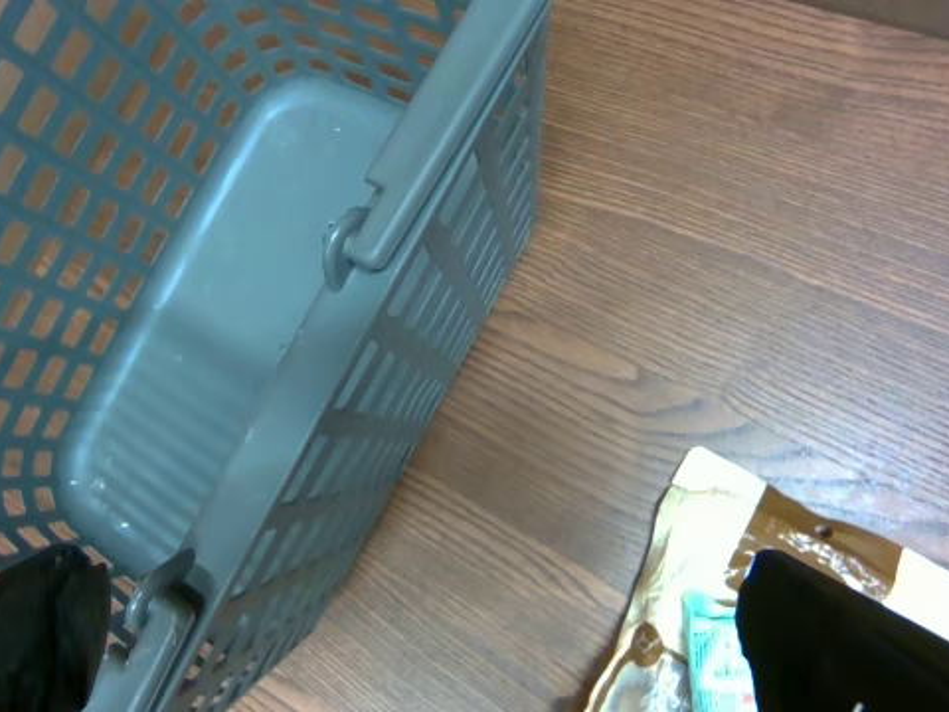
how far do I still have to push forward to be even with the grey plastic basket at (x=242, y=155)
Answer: I'd say 41.4 cm.
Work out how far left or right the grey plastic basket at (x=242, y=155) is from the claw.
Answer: 11.9 cm to the left, more or less.
